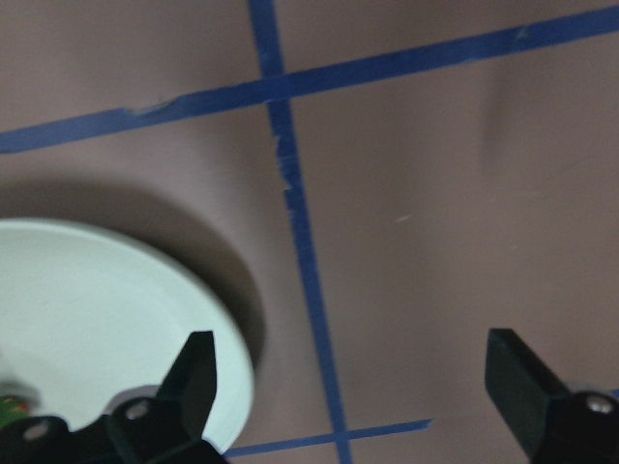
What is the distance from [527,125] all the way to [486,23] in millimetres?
49

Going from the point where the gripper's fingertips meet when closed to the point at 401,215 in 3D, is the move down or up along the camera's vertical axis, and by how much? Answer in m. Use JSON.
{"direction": "up", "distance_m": 0.046}

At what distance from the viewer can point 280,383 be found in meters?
0.272

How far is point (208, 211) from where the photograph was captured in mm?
210

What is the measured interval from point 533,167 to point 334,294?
0.378ft

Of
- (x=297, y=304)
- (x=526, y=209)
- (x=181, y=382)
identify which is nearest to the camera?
(x=181, y=382)

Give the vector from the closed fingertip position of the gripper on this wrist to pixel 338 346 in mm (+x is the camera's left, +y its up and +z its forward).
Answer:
(-1, -28, 101)

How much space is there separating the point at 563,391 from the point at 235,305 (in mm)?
167

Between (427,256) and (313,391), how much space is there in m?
0.113

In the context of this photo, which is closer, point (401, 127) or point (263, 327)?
point (401, 127)

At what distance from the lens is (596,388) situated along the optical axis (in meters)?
0.293

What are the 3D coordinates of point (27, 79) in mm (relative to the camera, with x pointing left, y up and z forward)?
(113, 59, 176)

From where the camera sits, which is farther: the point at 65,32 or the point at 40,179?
the point at 40,179

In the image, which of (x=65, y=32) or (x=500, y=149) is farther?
(x=500, y=149)

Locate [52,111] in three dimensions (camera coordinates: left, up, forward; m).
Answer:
(0.107, 0.049, 0.183)

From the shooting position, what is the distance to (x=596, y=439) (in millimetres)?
87

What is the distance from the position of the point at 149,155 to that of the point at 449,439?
0.268 meters

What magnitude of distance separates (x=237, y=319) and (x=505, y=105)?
16.8 cm

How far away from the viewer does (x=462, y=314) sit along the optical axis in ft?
0.832

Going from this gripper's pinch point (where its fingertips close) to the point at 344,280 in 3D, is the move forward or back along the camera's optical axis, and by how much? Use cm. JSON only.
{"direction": "forward", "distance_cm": 7.7}

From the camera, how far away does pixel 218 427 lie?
27.5cm

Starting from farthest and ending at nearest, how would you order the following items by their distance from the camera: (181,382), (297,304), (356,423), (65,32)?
1. (356,423)
2. (297,304)
3. (65,32)
4. (181,382)

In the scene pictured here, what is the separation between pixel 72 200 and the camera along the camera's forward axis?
0.666 ft

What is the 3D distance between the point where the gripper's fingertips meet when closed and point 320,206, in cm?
7.4

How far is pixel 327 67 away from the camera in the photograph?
18.2 centimetres

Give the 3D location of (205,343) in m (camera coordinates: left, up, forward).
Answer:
(0.033, -0.033, 0.134)

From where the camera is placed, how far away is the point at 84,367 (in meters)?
0.245
